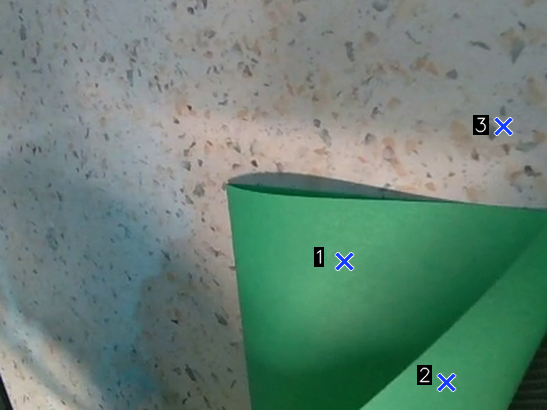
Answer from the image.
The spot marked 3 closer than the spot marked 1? Yep
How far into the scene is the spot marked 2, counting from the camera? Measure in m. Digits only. 0.09
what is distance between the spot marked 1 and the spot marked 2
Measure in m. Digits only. 0.03
